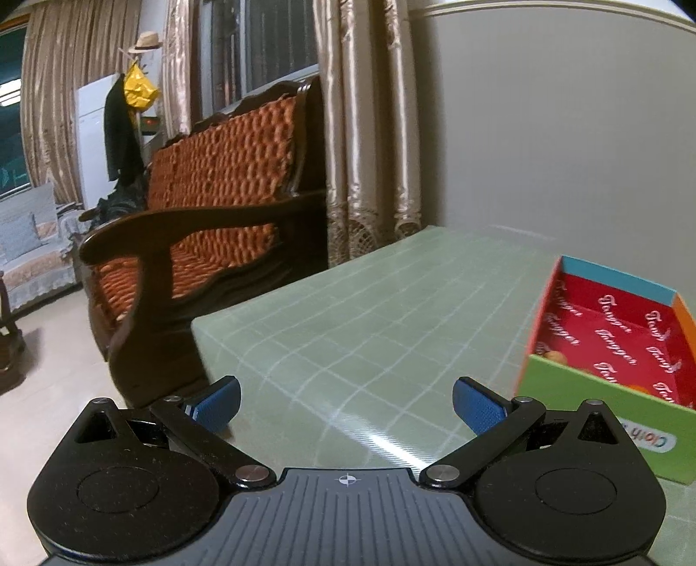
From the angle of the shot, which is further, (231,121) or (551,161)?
(231,121)

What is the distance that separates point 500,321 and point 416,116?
20.10 inches

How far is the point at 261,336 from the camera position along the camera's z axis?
0.972ft

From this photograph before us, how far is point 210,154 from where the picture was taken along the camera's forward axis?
1.08 m

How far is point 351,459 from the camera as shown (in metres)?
0.19

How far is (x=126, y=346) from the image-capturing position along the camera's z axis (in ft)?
1.70

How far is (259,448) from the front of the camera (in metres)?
0.26

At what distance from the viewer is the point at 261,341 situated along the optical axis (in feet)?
0.94

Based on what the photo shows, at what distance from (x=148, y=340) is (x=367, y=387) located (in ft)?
1.67

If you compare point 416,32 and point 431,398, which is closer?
point 431,398

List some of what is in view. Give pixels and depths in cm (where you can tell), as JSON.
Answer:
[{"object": "small brown fruit", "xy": [555, 357]}, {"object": "green table", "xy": [348, 331], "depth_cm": 30.0}]

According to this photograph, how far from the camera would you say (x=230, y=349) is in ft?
0.94

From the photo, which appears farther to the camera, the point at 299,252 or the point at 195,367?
the point at 299,252

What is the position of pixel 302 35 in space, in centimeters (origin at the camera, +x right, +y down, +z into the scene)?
(-18.4, -109.5, 100.9)

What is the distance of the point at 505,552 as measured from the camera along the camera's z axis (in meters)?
0.04

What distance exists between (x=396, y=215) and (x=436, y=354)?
19.95 inches

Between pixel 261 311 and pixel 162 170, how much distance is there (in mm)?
1638

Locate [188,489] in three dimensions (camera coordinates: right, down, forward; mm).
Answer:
(-31, 37, 51)
